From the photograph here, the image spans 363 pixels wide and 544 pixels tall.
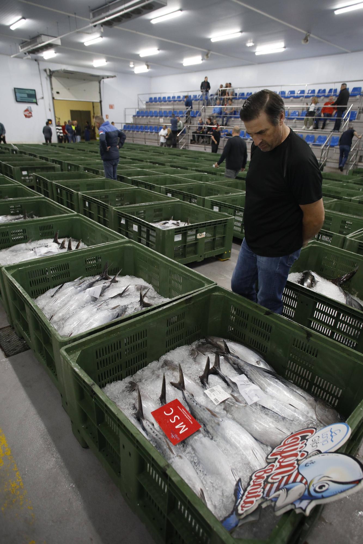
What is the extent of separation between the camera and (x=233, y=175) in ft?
21.9

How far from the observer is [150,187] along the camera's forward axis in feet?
18.6

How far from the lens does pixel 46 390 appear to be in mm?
2117

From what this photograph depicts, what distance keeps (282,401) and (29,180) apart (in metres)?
6.58

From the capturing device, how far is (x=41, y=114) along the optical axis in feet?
60.8

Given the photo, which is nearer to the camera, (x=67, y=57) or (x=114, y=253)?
(x=114, y=253)

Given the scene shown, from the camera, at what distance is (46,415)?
6.36ft

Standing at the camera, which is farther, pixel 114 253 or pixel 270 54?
pixel 270 54

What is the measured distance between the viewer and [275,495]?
99 cm

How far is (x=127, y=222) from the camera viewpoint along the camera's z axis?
12.9ft

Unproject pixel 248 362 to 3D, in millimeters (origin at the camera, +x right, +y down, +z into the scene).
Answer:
(413, 562, 1932)

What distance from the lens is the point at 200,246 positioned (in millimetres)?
4043

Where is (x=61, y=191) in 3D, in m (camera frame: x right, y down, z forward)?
(-2.02, -1.36, 5.25)

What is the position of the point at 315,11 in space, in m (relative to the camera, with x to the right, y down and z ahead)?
(3.73, -7.26, 8.70)

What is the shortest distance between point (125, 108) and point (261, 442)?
24890mm

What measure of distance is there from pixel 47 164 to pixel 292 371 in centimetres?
663

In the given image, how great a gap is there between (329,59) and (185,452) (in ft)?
57.7

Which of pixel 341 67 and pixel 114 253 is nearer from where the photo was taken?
pixel 114 253

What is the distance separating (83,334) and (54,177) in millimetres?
5371

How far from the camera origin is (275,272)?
2.02 m

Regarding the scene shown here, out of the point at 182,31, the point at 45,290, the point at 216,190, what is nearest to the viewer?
the point at 45,290

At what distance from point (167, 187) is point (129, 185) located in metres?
0.67

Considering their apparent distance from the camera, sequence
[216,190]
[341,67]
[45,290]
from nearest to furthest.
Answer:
[45,290], [216,190], [341,67]
